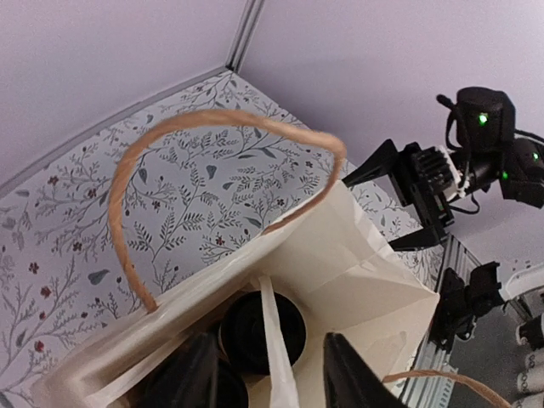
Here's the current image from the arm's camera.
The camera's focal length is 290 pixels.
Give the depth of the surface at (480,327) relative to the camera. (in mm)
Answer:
527 millimetres
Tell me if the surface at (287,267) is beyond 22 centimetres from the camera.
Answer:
yes
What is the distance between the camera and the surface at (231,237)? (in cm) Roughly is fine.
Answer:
44 centimetres
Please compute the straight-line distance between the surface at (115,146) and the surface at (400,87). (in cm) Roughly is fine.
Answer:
57 centimetres
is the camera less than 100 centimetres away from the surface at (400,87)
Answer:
yes
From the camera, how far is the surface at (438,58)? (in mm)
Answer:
456 millimetres
